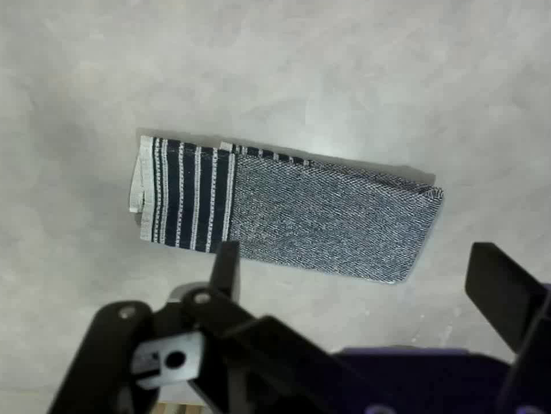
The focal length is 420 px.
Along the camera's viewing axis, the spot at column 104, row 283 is 59.4 centimeters out.
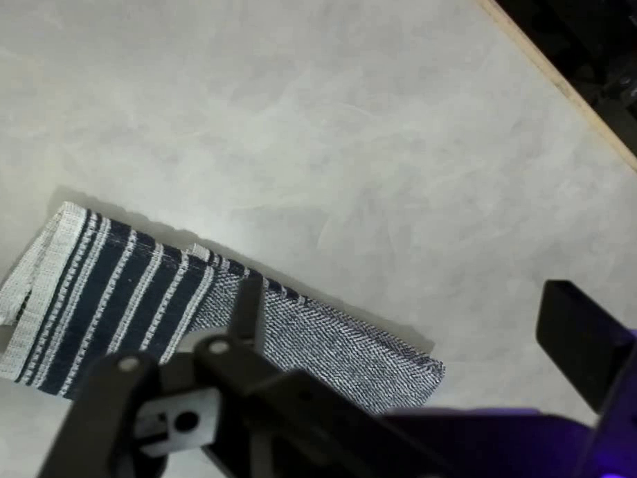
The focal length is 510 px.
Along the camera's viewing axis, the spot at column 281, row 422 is 8.6 centimeters out.
